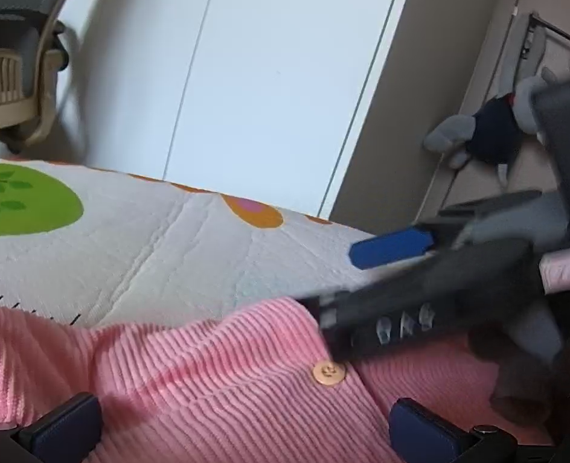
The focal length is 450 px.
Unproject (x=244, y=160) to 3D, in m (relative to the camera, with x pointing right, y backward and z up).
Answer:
(-0.074, -0.841, 0.133)

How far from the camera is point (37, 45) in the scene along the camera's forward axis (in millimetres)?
906

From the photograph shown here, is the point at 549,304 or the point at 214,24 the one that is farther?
the point at 214,24

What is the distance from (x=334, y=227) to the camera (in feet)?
1.253

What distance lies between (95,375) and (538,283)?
0.519 feet

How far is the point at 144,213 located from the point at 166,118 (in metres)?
0.678

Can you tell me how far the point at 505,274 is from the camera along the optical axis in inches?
5.45

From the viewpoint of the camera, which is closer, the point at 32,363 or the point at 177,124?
the point at 32,363

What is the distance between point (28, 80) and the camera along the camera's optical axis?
90.4cm

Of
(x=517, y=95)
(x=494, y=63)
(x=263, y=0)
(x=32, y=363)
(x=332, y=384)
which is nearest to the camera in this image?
(x=32, y=363)

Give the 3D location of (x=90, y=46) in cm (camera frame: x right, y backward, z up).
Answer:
(-49.3, -104.5, 50.5)

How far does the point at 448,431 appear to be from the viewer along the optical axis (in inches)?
3.91

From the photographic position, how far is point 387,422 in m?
0.137

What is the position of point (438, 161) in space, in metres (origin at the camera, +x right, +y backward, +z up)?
(0.398, -1.120, 0.188)

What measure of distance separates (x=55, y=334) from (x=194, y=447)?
0.071 m

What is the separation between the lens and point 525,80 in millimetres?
884

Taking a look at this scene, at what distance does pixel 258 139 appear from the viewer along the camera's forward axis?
815 mm

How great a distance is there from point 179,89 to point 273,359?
846 millimetres

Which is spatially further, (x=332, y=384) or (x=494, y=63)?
(x=494, y=63)

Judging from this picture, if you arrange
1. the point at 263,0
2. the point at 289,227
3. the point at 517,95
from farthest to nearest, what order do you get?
the point at 517,95
the point at 263,0
the point at 289,227

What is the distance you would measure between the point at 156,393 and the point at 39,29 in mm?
1085

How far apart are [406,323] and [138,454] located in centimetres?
9.9

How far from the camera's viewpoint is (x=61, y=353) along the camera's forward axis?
0.143 meters
